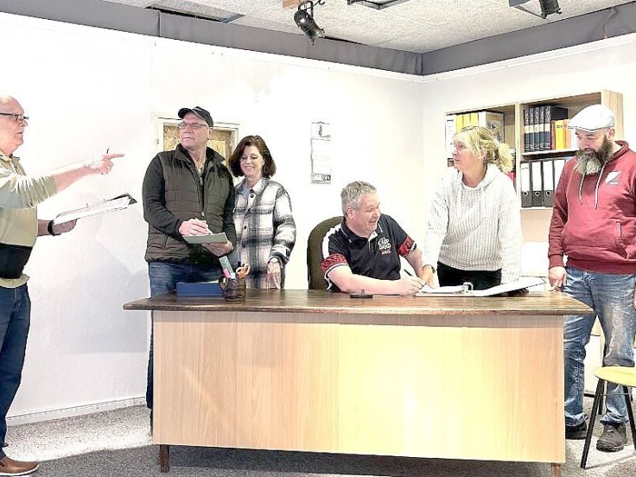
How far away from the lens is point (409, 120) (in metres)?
6.48

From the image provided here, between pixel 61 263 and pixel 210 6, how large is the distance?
6.21ft

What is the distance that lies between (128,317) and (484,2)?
3072mm

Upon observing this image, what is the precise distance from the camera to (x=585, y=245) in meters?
3.76

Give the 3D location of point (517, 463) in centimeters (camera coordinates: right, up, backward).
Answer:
(92, -105, -359)

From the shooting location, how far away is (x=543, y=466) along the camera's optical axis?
3.56 meters

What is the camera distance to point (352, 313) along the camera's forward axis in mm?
3235

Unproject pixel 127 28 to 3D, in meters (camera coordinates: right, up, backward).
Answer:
(-1.22, 1.35, -5.07)

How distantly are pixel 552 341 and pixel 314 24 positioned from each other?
8.80 feet

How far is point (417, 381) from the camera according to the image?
325 cm

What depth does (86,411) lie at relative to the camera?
189 inches

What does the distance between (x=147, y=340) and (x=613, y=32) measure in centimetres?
374

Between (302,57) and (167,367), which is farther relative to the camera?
(302,57)

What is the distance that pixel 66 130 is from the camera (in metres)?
4.72

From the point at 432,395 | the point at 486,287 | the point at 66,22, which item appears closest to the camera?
the point at 432,395

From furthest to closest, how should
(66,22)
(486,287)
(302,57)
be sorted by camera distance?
(302,57), (66,22), (486,287)

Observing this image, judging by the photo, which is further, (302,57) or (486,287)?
(302,57)

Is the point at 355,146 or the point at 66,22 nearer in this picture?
the point at 66,22

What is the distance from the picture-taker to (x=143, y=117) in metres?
5.02

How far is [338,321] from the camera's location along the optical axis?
3.32m

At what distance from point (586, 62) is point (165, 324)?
3.56 meters

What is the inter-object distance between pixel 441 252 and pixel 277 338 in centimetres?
110

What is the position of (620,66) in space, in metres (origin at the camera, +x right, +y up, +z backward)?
(2.04, 1.16, -5.20)
